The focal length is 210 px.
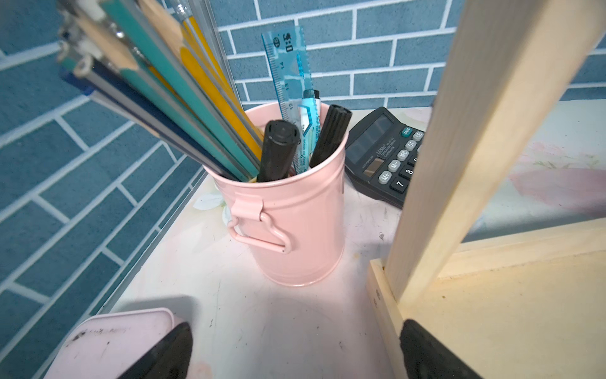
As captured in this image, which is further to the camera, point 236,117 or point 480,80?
point 236,117

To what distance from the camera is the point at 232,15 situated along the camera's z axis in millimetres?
306

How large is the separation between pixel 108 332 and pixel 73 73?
17.7 cm

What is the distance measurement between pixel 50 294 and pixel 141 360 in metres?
0.257

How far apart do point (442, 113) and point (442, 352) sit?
70mm

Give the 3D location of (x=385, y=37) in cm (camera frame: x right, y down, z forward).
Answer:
(12.6, -21.7, 29.8)

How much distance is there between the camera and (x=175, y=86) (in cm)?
7.6

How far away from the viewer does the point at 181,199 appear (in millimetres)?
368

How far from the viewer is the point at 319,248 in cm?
15.4

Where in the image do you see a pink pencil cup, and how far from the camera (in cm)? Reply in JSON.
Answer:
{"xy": [294, 229], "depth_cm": 13.0}

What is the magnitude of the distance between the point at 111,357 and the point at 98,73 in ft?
0.574

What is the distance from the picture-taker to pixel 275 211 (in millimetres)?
117

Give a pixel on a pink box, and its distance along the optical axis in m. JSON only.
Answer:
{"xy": [108, 341], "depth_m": 0.154}

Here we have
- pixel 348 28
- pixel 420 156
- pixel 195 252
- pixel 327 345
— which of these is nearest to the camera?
pixel 420 156

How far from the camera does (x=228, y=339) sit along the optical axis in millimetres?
167

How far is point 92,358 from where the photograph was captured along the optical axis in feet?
0.488

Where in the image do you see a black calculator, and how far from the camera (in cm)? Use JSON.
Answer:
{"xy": [380, 153], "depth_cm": 24.3}

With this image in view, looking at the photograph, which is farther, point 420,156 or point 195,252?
point 195,252

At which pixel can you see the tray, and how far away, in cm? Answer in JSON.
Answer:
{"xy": [492, 311], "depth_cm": 15.1}

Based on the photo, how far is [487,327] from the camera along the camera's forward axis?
14.5 cm

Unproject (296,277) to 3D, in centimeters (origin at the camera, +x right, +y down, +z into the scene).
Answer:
(0.1, 5.7, 17.3)
